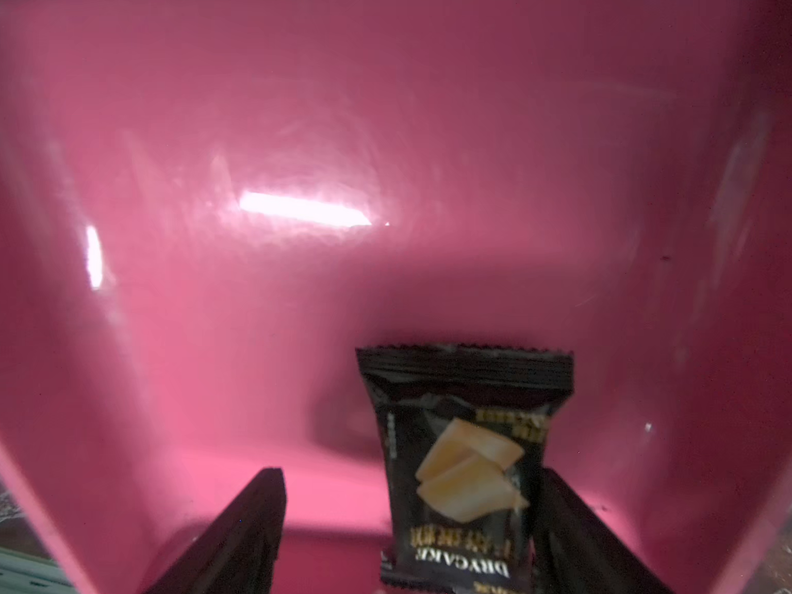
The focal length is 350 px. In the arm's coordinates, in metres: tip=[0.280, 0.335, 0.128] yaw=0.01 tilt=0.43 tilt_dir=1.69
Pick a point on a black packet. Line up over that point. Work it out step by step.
Black packet: pixel (464, 455)
Spot straight below the gripper: (406, 485)
Offset right in the image ~ 0.014 m
Offset up in the image ~ 0.014 m
Image right, in the arm's axes = (cos(yaw), sin(yaw)) = (cos(0.01), sin(0.01)) = (1.000, 0.010)
Image up, in the arm's axes = (-sin(yaw), cos(yaw)) = (-0.010, 1.000)
Move = offset right * image right + offset up * image up = 0.014 * (1.000, 0.010) + 0.014 * (-0.010, 1.000) = (0.014, 0.014) m
Target = tip + move = (0.280, 0.335) + (0.014, 0.014) = (0.294, 0.349) m
Distance to move = sqrt(0.014**2 + 0.014**2) = 0.01980 m
Lined up before moving (within 0.02 m)? 0.01980 < 0.02, so yes
